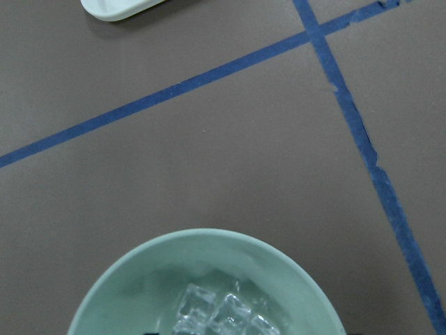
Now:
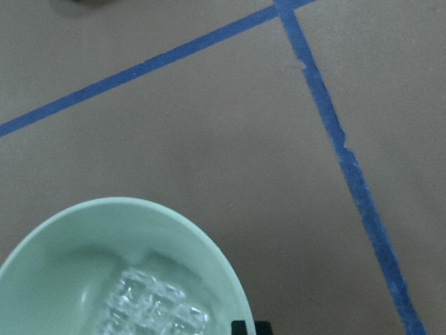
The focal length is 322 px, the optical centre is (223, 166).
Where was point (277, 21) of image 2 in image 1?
[309, 46]
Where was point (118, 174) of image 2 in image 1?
[155, 188]
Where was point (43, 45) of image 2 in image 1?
[82, 64]
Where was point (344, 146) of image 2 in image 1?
[376, 164]
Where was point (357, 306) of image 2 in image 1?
[392, 319]
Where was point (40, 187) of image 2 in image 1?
[79, 200]
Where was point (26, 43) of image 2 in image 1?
[65, 63]
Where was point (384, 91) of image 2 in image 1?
[413, 114]
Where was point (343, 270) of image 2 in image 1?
[379, 284]
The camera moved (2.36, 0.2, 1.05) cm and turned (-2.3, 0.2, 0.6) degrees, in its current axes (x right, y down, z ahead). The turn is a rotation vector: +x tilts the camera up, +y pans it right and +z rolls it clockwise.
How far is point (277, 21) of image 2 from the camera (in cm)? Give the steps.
In image 1: (309, 46)
Lens distortion: small
Without the rotation = (309, 46) rotated by (2.3, -0.2, -0.6) degrees = (308, 30)
Disparity in x = 308 - 277 = 31 px
Pixels from centre = 308 - 223 = 85 px
Depth = (focal length * move right - pixels from centre * move ahead) / disparity = (322 * 2.36 - 85 * 1.05) / 31 = (759.92 - 89.25) / 31 = 670.67 / 31 = 21.6 cm
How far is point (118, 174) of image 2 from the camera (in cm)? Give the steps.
In image 1: (155, 188)
Lens distortion: small
Without the rotation = (155, 188) rotated by (2.3, -0.2, -0.6) degrees = (154, 176)
Disparity in x = 154 - 118 = 36 px
Pixels from centre = 154 - 223 = -69 px
Depth = (focal length * move right - pixels from centre * move ahead) / disparity = (322 * 2.36 - (-69) * 1.05) / 36 = (759.92 - (-72.45)) / 36 = 832.37 / 36 = 23.1 cm
